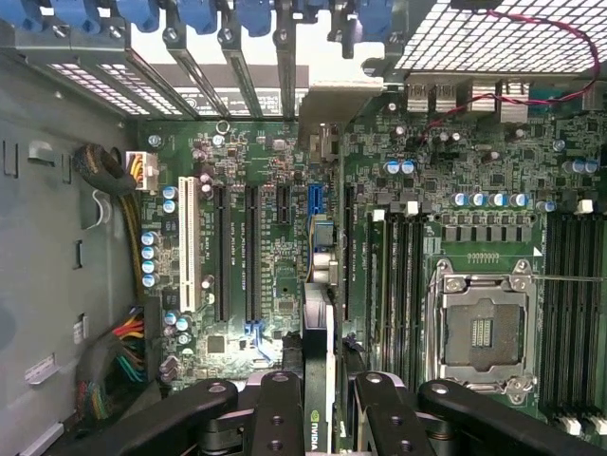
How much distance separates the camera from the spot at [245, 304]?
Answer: 250 mm
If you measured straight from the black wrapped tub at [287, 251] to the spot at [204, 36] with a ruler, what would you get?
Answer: no black wrapped tub in view
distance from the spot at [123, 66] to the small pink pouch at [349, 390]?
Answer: not visible
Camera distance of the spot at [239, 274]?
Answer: 249 mm
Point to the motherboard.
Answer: [255, 257]
